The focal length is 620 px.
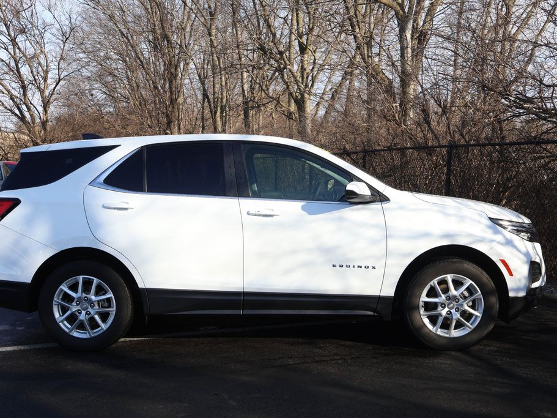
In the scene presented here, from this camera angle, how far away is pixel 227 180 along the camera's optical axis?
5257 mm

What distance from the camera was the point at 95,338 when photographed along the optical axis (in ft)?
16.8

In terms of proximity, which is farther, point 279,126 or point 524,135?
point 279,126

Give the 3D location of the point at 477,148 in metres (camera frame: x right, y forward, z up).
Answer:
(2.85, 8.95, 0.87)

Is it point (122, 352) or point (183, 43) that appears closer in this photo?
point (122, 352)

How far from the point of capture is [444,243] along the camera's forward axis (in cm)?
518

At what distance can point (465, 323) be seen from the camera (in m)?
5.24

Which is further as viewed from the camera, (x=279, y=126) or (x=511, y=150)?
(x=279, y=126)

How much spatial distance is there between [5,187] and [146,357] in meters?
1.94

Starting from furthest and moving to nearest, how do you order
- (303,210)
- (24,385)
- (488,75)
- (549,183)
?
(488,75), (549,183), (303,210), (24,385)

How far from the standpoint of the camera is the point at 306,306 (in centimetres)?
514

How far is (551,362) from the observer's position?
16.5 ft

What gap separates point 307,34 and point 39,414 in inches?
614

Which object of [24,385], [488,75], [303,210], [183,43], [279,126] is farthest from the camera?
[183,43]

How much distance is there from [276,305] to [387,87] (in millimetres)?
7749

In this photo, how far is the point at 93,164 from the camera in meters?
5.31

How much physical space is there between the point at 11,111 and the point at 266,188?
32.6m

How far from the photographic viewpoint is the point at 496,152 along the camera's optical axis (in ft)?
28.4

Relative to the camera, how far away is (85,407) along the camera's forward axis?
397 centimetres

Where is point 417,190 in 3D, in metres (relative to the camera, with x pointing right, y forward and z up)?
(2.37, 10.65, 0.31)

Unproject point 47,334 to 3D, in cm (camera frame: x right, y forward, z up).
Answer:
(-215, 573, -117)

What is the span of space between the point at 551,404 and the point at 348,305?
1685mm

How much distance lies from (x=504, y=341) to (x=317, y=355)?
1.77m
